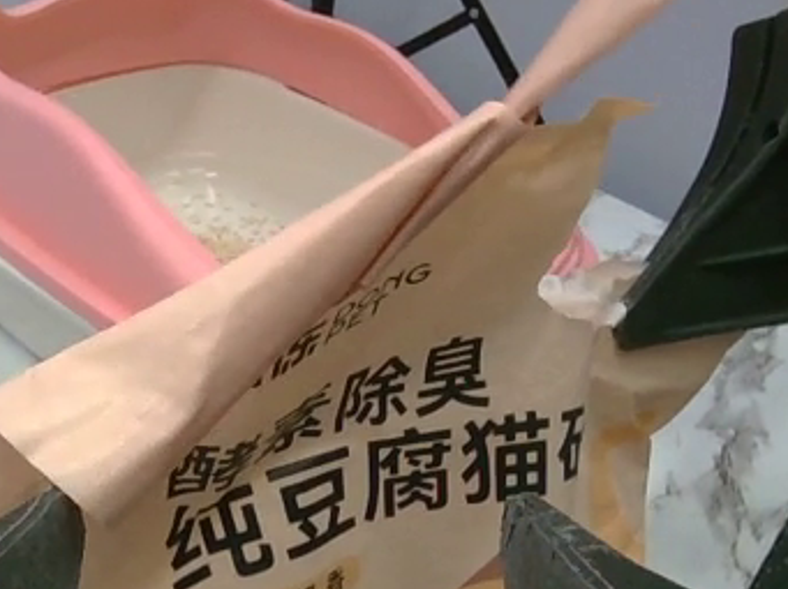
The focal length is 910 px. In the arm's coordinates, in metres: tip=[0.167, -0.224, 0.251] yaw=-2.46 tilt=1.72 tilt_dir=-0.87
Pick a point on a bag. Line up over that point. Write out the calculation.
Bag: pixel (292, 449)
Spot straight below the gripper: below the picture
Error right in the picture ≈ 0.004 m
Error up in the picture ≈ 0.072 m
Picture right, in the arm's axes = (cos(yaw), sin(yaw)) = (cos(-2.46), sin(-2.46)) = (-0.777, -0.630)
Picture up, in the arm's axes = (-sin(yaw), cos(yaw)) = (0.630, -0.777)
Move = error right × picture right + error up × picture up = 0.004 × (-0.777, -0.630) + 0.072 × (0.630, -0.777) = (0.042, -0.058) m
Target = tip + move = (0.167, -0.224) + (0.042, -0.058) = (0.209, -0.282) m
Distance to move = √(0.042² + (-0.058)²) = 0.072 m
Lined up already (within 0.02 m)? 0.072 ≥ 0.02, so no
